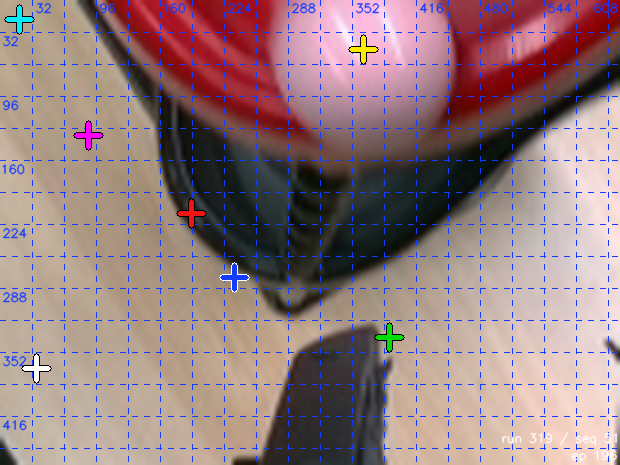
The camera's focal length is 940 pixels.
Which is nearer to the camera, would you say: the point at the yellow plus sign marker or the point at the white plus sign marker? The point at the yellow plus sign marker
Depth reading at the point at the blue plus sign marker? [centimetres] 49.9 cm
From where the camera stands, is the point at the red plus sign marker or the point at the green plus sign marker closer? The point at the red plus sign marker
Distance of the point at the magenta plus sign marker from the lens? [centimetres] 50.9 cm
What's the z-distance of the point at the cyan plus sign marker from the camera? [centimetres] 51.9 cm
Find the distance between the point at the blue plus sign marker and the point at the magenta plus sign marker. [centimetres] 10.5 cm
